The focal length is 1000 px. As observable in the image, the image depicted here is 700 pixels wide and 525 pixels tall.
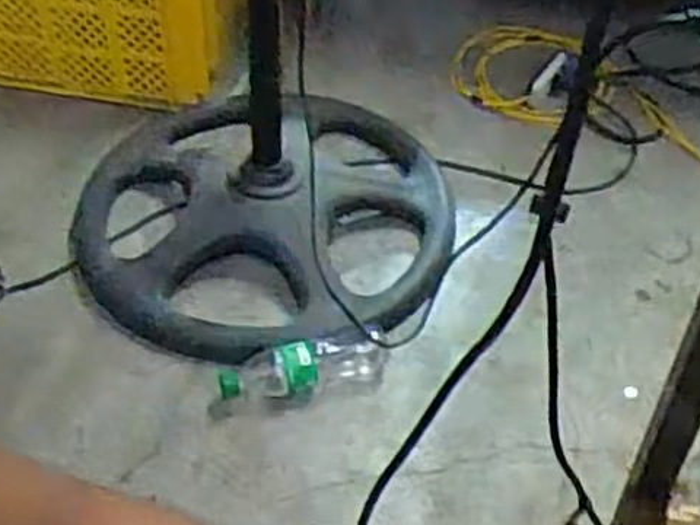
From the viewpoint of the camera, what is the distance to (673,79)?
1489 mm

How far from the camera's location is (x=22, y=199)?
1.300m

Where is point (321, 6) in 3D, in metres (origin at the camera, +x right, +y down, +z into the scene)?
(-0.052, -0.466, 1.813)

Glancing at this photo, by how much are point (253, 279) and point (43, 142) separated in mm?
372

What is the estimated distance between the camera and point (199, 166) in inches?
49.68

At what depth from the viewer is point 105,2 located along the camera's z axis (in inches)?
51.67

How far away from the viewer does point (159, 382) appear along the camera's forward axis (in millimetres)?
1117

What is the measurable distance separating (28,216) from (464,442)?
61.8 centimetres

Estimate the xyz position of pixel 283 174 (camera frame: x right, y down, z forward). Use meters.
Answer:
(-0.082, -0.109, 1.235)

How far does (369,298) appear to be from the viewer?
3.911 feet

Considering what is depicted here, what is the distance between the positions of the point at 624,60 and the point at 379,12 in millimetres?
467

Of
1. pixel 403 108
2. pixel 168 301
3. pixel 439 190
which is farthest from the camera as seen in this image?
pixel 403 108

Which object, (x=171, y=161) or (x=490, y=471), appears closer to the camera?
(x=490, y=471)

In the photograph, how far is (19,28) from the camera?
137.3cm

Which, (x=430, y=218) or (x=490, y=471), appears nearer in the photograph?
(x=490, y=471)

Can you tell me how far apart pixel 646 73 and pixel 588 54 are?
9.3cm

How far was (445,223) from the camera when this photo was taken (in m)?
1.262

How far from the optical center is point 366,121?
1.390 metres

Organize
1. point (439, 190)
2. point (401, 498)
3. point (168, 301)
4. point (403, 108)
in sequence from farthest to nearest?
point (403, 108), point (439, 190), point (168, 301), point (401, 498)

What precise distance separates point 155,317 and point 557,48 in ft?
2.464

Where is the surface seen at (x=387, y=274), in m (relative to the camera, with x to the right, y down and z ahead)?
(0.046, 0.015, 1.225)

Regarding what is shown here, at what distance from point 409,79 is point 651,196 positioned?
1.360 feet
